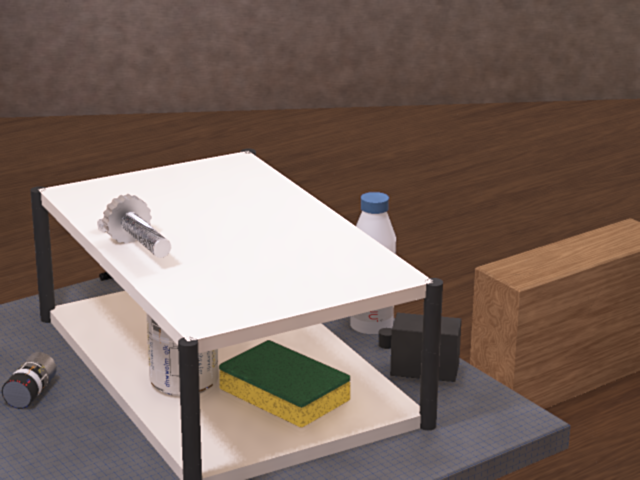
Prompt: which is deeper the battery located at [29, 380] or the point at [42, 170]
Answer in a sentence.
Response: Of the battery located at [29, 380] and the point at [42, 170], the one farther from the camera is the point at [42, 170].

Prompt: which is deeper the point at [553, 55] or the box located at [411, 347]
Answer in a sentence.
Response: Of the point at [553, 55] and the box located at [411, 347], the one farther from the camera is the point at [553, 55].

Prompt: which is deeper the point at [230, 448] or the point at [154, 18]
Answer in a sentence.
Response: Of the point at [230, 448] and the point at [154, 18], the one farther from the camera is the point at [154, 18].

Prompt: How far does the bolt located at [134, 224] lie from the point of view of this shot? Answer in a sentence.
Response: The bolt located at [134, 224] sits 4.6 ft from the camera.

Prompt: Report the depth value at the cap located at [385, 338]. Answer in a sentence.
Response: Along the camera's viewing axis, the cap located at [385, 338] is 5.2 ft out.

